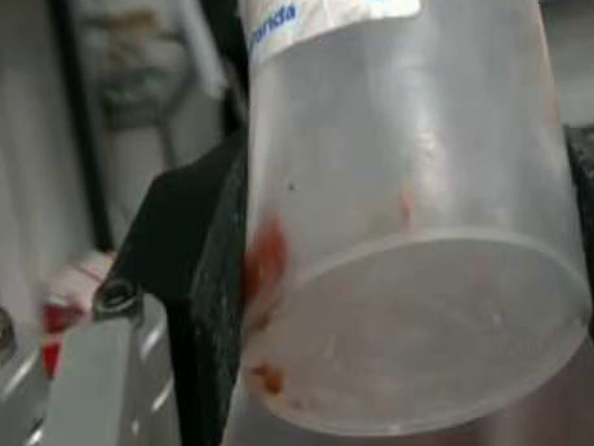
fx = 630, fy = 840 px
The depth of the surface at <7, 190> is 1.13 metres.
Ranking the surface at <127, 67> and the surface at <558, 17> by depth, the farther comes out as the surface at <558, 17>.
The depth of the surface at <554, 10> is 2.53 metres.
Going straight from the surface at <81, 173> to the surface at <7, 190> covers 0.26 metres.
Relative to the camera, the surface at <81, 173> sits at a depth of 1.38 metres.
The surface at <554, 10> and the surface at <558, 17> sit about 0.03 metres from each other.
